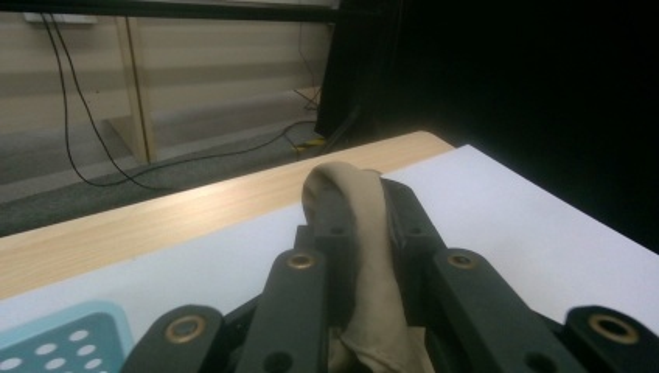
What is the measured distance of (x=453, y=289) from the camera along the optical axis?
0.202 ft

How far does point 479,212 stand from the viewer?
0.486 m

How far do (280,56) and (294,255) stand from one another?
163.1cm

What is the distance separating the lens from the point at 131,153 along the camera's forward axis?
4.739 ft

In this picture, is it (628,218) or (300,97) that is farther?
(300,97)

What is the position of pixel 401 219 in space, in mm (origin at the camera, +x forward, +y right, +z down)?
(85, 19, 9)

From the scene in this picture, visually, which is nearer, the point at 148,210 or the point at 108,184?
the point at 148,210

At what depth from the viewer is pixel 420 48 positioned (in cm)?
140.7

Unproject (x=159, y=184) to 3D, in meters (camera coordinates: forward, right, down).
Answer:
(1.338, -0.675, -0.006)

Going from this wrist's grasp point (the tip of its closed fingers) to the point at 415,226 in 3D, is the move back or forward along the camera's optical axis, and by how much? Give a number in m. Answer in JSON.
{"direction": "back", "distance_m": 0.031}

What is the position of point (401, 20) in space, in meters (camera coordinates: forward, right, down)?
(1.412, 0.309, -0.694)

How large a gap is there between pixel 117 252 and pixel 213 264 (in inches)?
4.18

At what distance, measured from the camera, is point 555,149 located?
3.432 ft

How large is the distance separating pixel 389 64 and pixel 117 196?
3.942ft

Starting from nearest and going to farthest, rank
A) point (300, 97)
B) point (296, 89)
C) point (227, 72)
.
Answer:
point (227, 72) < point (296, 89) < point (300, 97)

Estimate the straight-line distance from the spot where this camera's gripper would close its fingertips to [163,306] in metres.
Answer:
0.247

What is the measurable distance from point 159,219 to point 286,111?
5.713 ft

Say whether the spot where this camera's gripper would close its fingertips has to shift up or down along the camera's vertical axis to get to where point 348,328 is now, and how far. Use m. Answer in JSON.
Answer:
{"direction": "down", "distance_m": 0.027}

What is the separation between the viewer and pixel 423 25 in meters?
1.369

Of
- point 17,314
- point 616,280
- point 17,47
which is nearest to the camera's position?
point 17,314

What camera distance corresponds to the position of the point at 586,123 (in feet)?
3.140

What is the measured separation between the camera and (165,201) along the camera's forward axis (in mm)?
408

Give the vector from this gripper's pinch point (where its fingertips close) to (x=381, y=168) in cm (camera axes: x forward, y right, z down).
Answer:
(45.4, 7.8, -3.5)

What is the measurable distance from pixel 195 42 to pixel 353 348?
1436 mm

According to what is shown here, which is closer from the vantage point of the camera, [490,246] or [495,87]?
[490,246]

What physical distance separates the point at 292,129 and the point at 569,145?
1.298 meters

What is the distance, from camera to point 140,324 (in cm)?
26.8
